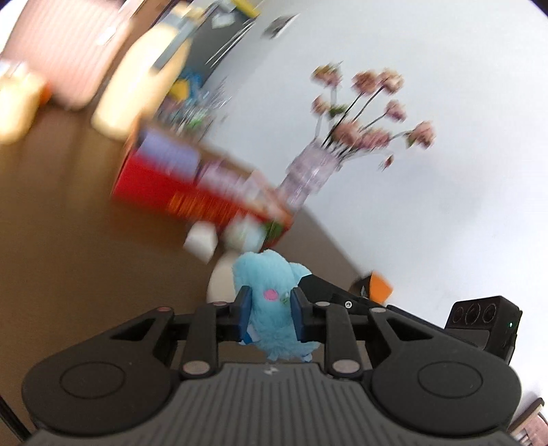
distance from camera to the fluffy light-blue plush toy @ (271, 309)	14.0 centimeters
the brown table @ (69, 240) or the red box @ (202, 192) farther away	The red box
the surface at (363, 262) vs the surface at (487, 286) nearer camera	The surface at (487, 286)
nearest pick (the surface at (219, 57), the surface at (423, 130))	The surface at (423, 130)
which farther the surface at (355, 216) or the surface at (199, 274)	The surface at (355, 216)
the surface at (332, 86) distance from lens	54.4 centimeters
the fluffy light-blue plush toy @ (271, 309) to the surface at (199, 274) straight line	19.0 centimeters
